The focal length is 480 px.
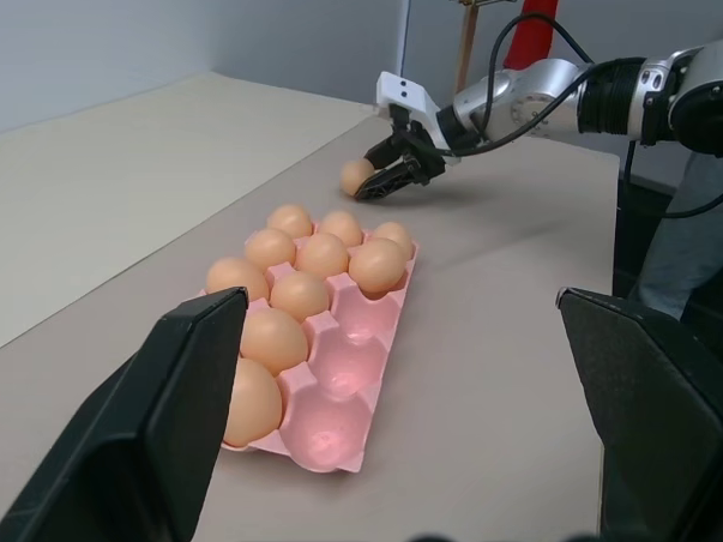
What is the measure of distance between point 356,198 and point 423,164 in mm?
85

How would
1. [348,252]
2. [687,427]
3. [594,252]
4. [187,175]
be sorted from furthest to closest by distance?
[187,175] → [594,252] → [348,252] → [687,427]

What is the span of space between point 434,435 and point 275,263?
0.167 m

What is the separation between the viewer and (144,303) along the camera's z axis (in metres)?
0.359

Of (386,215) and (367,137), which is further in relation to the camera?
(367,137)

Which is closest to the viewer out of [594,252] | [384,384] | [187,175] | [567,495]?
[567,495]

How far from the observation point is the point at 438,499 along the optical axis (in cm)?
23.9

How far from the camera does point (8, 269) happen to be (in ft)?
1.258

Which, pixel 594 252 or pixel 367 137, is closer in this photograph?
pixel 594 252

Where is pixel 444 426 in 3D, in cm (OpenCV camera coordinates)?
(4.9, 9.2, 27.8)

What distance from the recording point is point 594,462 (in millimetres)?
262

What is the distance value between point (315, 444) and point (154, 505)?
0.204m

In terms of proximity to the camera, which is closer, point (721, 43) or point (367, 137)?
point (721, 43)

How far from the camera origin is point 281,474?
9.74 inches

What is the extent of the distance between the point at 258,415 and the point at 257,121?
1.887 ft

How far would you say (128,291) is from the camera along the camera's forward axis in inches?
14.56

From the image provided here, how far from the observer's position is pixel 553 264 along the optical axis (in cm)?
42.8

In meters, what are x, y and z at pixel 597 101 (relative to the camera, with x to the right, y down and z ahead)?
(0.193, -0.139, 0.383)

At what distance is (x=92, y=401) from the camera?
0.064m

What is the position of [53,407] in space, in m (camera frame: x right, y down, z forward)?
(-0.184, 0.081, 0.275)

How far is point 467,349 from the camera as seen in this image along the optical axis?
335mm

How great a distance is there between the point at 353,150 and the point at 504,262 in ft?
0.978
